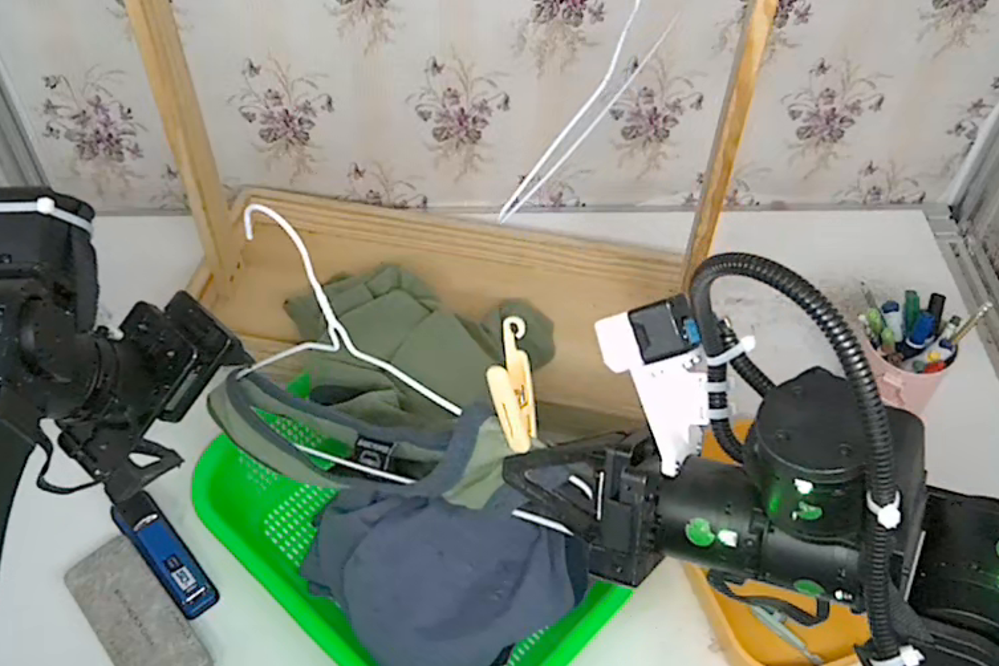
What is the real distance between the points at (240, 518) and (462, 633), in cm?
27.7
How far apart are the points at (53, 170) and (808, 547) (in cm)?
106.4
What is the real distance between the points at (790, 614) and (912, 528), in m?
0.101
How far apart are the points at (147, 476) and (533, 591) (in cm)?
33.4
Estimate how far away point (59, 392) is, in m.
0.550
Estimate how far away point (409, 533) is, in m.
0.812
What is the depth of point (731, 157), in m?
0.824
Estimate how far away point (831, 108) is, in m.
1.185
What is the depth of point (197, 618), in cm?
89.5
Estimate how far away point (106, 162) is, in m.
1.208
